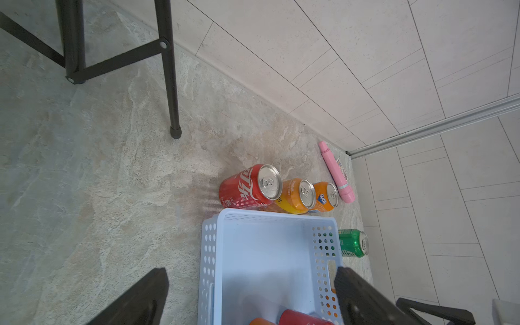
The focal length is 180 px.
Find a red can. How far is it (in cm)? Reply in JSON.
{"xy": [250, 190], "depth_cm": 27.4}
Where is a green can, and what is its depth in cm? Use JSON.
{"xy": [353, 237], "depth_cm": 44.1}
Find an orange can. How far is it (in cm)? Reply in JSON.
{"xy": [327, 195], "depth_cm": 38.5}
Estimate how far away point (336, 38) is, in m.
0.39
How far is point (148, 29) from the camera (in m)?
0.34
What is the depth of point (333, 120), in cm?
64.0
